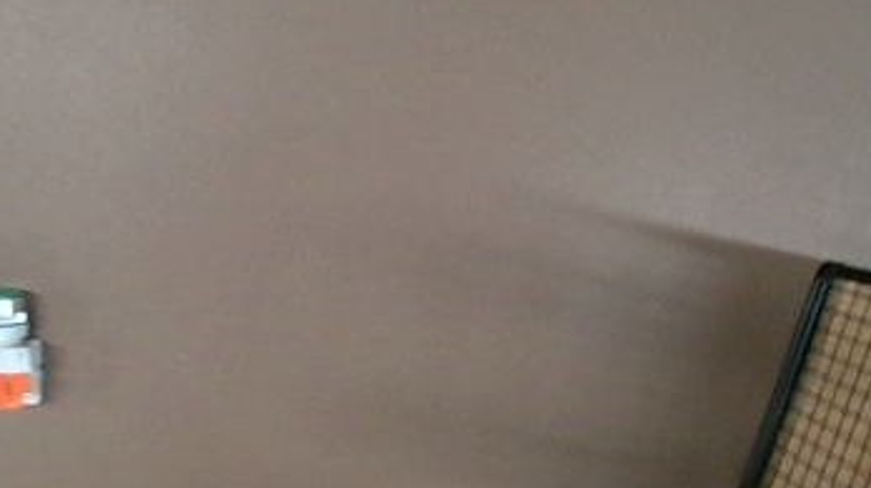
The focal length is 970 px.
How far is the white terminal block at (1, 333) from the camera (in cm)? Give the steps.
True size ≈ 6.5 cm
Endpoints: (1, 289), (1, 409)
Size in pixels = 409 − 289 = 120 px
Depth = focal length × true size / size in pixels = 970 × 6.5 / 120 = 52.5 cm
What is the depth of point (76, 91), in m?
0.527
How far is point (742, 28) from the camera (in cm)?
55.6
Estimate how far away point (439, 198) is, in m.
0.556
